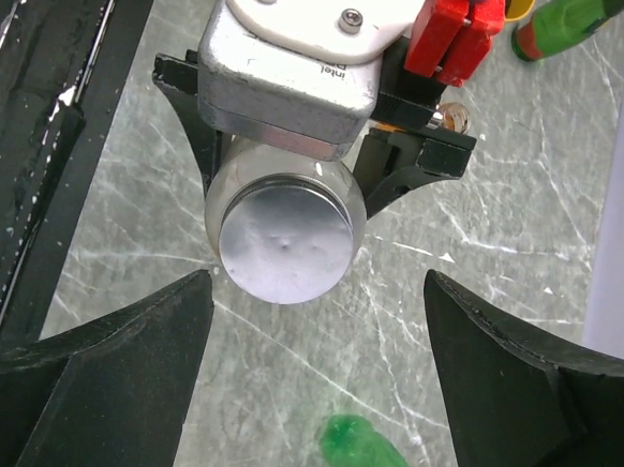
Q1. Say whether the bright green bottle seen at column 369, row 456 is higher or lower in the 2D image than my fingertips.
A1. The bright green bottle seen at column 369, row 456 is lower in the 2D image.

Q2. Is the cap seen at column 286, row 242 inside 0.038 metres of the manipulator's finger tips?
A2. yes

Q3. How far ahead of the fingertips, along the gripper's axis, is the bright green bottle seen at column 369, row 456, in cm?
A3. About 0.8 centimetres, forward only.

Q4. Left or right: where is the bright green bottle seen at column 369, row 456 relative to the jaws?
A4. Right, as far as I can tell.

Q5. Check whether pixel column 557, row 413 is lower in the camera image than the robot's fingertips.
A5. Yes.

